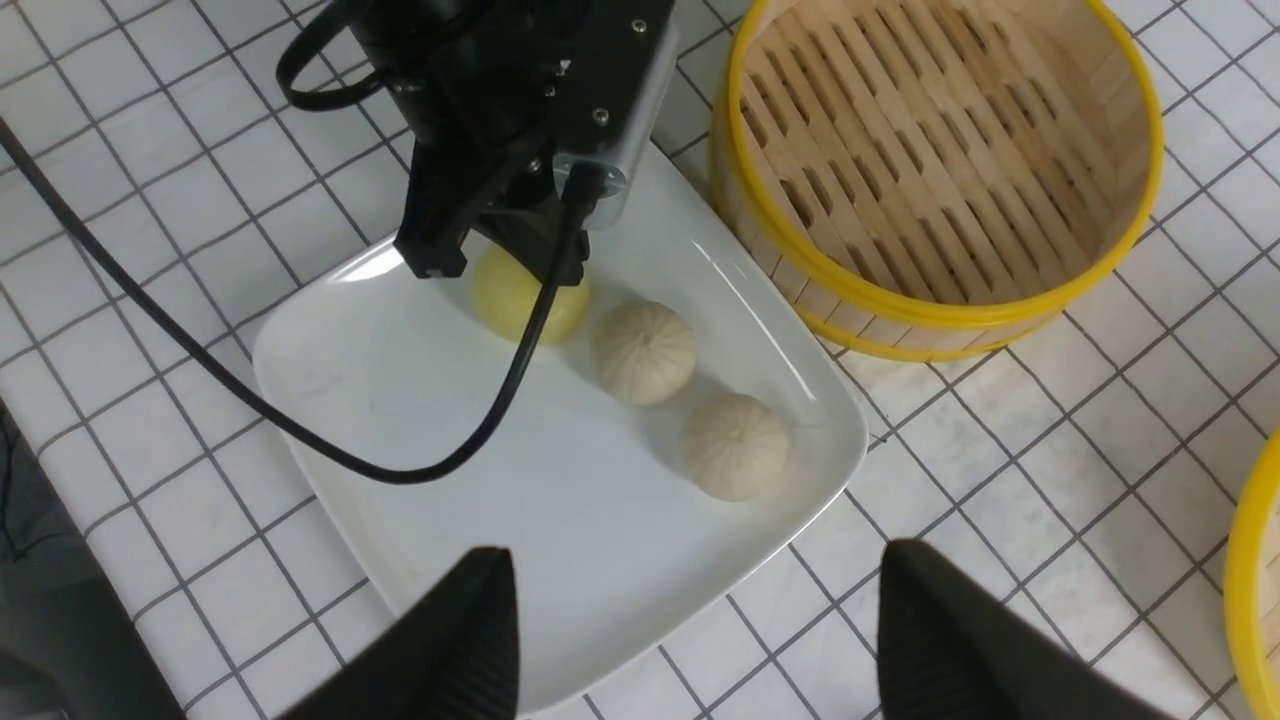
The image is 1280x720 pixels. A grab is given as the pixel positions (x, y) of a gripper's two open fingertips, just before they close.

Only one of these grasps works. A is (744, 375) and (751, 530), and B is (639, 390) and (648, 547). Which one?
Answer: A

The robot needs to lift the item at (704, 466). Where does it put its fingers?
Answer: [[665, 418], [797, 485]]

